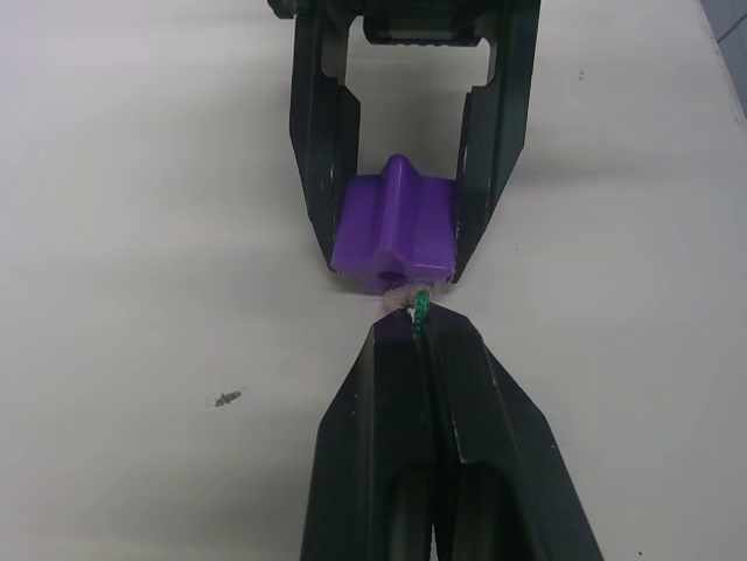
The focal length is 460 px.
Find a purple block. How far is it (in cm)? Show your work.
Location: (395, 242)
Edge pixels: (340, 224), (452, 224)
Apparent size = 452 − 340 = 112 px
True size ≈ 3.1 cm
Depth = focal length × true size ÷ apparent size = 460 × 3.1 ÷ 112 = 12.7 cm
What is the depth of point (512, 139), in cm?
11.9
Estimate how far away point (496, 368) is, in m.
0.072
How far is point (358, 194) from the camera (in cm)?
13.3
